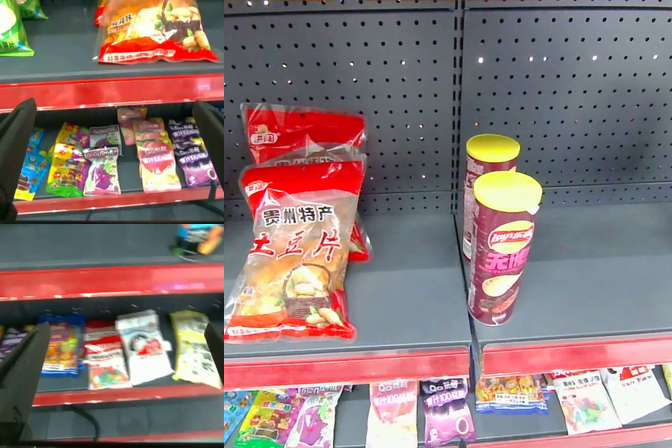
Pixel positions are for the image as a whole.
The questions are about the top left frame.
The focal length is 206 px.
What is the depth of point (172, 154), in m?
0.640
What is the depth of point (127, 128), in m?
0.736
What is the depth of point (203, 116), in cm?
11.5
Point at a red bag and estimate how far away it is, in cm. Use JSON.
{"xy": [154, 31], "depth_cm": 29.2}
